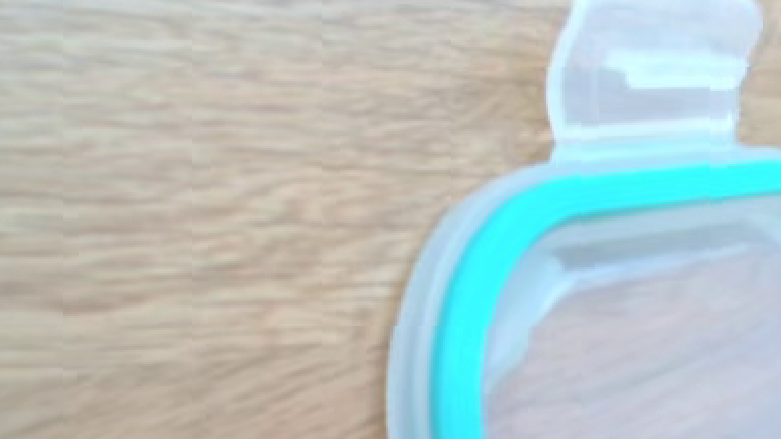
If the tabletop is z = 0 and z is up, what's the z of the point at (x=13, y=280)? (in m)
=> Its height is 0.000 m.
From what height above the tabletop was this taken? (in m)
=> The camera is at 0.114 m.
